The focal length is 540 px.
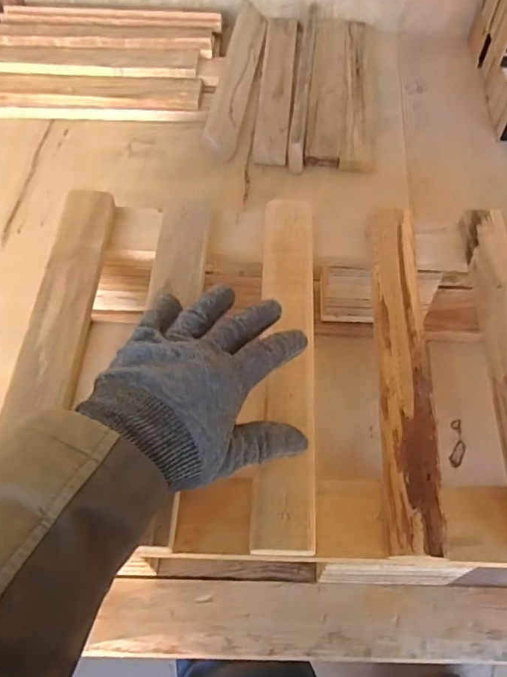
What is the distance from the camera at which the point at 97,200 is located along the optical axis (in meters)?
0.559

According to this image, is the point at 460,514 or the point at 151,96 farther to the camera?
the point at 151,96

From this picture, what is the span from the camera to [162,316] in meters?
0.401

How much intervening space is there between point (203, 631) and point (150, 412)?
0.781 ft

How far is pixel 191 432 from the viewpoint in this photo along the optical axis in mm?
318

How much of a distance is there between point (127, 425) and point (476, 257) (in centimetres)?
38.1

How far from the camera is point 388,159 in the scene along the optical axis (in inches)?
31.69

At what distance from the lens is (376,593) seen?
455mm

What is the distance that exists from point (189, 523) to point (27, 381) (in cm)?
17.7

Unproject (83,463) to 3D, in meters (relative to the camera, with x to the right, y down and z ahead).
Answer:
(-0.087, 0.065, 0.275)

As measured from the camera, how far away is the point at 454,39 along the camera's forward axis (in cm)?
97.0

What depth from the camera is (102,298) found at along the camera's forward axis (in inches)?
24.18

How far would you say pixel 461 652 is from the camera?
1.408 feet

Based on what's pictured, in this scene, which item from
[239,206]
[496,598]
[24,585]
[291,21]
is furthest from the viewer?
[291,21]

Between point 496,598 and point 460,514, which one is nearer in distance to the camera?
point 460,514

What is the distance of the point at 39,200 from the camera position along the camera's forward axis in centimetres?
75.1

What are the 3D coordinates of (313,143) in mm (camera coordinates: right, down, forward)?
(87, -275, 792)

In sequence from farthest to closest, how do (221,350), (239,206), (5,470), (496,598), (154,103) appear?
1. (154,103)
2. (239,206)
3. (496,598)
4. (221,350)
5. (5,470)

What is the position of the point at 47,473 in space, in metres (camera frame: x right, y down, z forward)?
(-0.103, 0.068, 0.269)

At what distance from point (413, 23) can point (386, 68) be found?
125 millimetres

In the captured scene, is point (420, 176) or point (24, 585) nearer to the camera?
point (24, 585)

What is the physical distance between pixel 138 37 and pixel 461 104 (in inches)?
20.26

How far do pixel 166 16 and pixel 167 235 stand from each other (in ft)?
1.862
